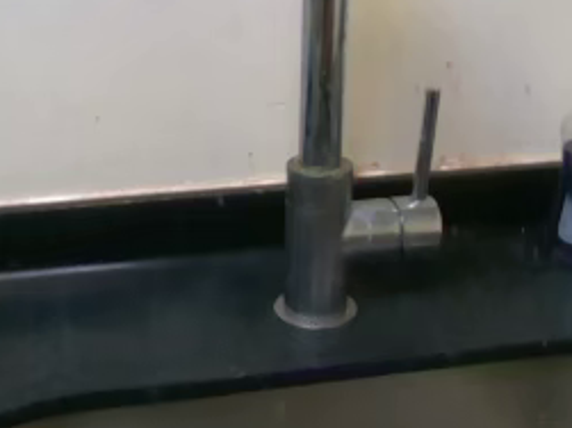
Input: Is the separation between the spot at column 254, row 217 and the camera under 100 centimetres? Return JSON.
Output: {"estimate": true}
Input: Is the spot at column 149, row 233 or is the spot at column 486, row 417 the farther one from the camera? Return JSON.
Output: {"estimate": "spot at column 149, row 233"}
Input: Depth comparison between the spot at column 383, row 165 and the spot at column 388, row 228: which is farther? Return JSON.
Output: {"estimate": "spot at column 383, row 165"}
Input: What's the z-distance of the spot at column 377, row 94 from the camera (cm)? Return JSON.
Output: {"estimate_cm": 51.3}
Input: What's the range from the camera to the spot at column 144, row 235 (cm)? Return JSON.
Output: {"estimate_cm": 49.4}
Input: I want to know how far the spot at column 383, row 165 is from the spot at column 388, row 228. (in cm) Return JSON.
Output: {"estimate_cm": 11.0}
